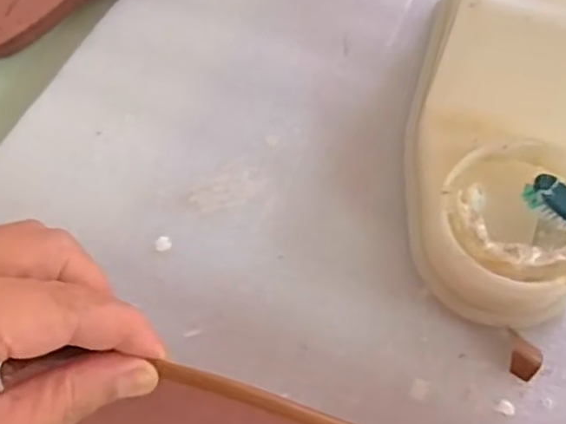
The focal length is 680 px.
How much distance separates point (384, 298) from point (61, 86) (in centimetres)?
21.7

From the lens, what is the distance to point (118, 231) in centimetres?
34.1

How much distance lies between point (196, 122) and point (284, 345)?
12.9 cm

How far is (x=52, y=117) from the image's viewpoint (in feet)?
1.22

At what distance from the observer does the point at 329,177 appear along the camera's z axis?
355mm

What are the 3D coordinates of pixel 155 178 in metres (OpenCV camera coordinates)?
(-0.067, -0.018, 0.354)

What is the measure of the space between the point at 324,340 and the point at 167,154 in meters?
0.13

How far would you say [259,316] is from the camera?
1.070 feet

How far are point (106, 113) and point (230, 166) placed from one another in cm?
8.0

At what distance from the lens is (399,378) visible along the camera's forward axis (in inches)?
12.33

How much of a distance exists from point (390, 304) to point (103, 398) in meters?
0.14

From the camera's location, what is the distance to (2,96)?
406 mm

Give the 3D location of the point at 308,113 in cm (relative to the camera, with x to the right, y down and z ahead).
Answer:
(1.3, -5.5, 36.8)

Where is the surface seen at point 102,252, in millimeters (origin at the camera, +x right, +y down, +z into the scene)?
(-90, 19, 337)

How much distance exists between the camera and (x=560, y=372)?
1.035 ft

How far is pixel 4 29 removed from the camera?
40.7 cm

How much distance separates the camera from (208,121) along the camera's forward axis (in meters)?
0.37
